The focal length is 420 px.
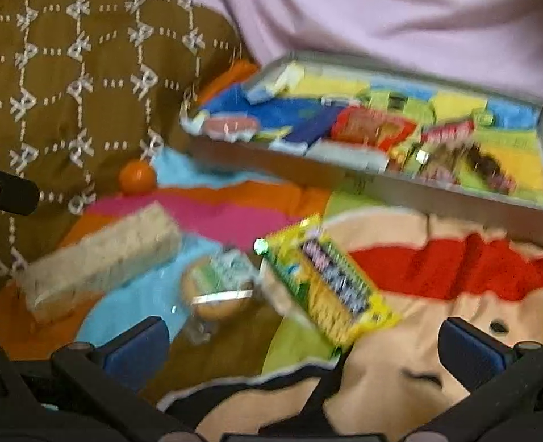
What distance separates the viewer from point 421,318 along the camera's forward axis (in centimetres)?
27.4

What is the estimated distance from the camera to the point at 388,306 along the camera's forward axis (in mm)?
277

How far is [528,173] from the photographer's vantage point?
0.362 meters

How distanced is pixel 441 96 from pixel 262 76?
226mm

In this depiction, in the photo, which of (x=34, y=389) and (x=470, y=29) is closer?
(x=34, y=389)

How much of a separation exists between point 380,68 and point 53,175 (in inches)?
16.03

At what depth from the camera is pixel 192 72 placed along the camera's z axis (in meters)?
0.462

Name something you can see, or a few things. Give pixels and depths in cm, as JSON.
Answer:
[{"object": "yellow packet", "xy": [329, 288], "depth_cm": 28.8}]

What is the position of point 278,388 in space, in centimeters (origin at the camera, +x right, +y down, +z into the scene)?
(0.3, 9.5, 22.7)

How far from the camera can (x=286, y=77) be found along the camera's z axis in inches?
20.81

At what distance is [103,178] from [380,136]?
261 millimetres

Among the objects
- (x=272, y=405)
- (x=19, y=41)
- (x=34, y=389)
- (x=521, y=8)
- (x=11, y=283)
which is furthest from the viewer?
(x=521, y=8)

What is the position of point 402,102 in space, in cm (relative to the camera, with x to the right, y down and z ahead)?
(15.9, -14.5, 48.3)

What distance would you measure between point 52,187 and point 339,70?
38.6 cm

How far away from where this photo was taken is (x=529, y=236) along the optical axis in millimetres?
289

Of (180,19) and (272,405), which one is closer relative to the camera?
(272,405)

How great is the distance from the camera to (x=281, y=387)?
0.228 meters

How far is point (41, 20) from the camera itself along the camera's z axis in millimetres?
421
